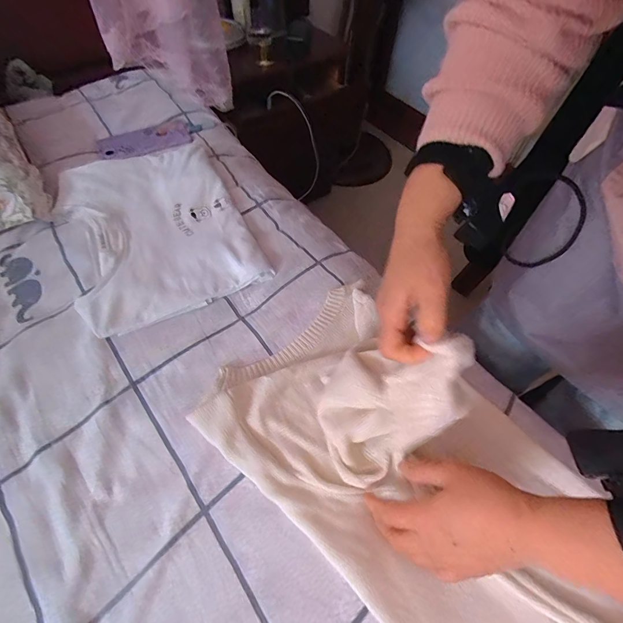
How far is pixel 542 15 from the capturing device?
0.248 metres

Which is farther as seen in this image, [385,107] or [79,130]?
[385,107]

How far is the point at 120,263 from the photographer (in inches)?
18.56

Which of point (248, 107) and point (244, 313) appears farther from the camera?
point (248, 107)

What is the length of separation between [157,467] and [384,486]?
0.228 m

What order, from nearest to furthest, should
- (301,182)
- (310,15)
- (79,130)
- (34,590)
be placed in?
(34,590) < (79,130) < (301,182) < (310,15)

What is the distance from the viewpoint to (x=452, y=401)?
0.288 metres

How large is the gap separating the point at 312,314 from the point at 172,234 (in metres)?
0.243

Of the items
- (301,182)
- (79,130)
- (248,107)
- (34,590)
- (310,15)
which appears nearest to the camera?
(34,590)

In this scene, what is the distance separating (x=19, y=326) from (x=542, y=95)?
0.596 m

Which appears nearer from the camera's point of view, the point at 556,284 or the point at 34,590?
the point at 34,590

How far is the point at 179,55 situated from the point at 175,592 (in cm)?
82.5

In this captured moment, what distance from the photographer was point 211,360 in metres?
0.418

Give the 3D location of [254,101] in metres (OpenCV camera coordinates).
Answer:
(-0.143, -0.529, 0.898)

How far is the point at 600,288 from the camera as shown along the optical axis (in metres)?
0.417

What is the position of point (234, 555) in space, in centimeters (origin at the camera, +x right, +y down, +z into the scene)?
(-6.9, 21.9, 32.0)

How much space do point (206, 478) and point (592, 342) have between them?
0.466 m

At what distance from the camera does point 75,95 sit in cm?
71.5

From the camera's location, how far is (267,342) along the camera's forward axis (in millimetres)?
444

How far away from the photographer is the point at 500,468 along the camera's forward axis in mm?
392

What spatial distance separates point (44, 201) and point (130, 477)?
0.424m

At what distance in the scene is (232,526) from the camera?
1.094 feet

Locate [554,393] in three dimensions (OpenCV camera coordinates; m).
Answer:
(0.377, 0.128, 0.553)
